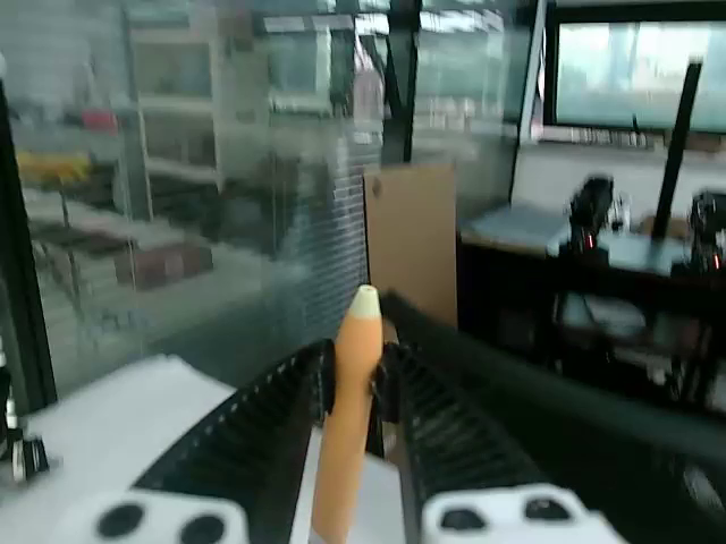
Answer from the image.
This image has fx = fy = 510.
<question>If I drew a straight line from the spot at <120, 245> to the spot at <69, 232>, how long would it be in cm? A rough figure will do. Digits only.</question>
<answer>8</answer>
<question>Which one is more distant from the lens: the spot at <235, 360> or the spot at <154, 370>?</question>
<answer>spot at <235, 360></answer>
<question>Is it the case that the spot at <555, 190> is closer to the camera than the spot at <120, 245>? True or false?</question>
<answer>False</answer>
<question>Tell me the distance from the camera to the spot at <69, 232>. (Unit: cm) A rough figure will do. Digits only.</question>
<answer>72</answer>
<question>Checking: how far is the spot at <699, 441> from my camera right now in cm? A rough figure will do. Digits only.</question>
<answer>45</answer>
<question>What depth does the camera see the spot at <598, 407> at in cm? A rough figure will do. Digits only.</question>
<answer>47</answer>
